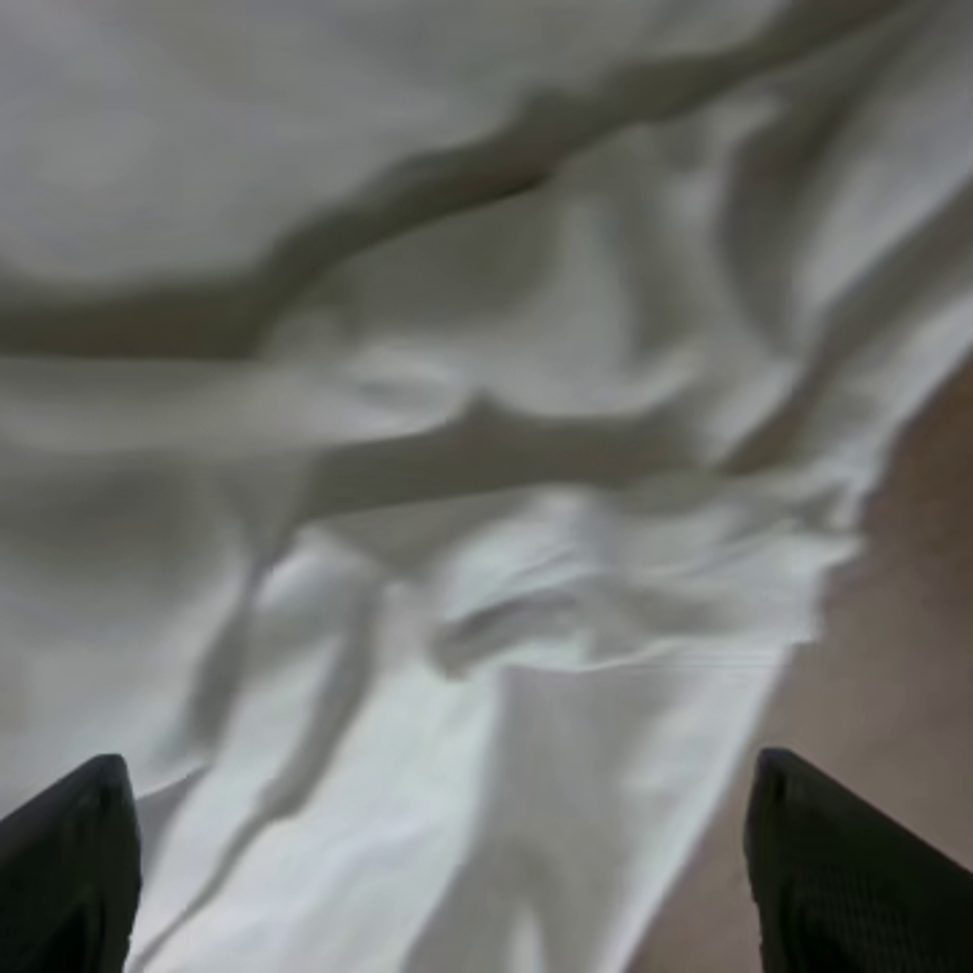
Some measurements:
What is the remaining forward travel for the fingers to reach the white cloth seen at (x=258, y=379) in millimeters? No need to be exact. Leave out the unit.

43

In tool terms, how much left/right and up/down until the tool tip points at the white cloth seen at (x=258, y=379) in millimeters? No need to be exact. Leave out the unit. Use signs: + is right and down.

(-25, -33)

